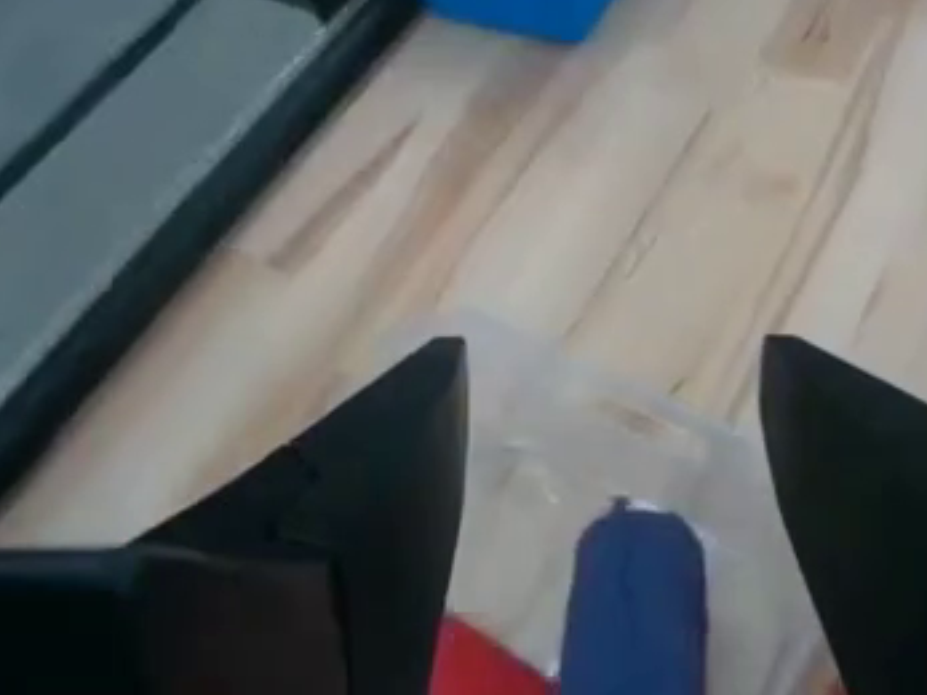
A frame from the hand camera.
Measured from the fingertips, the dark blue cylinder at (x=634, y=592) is 14.3 centimeters away.
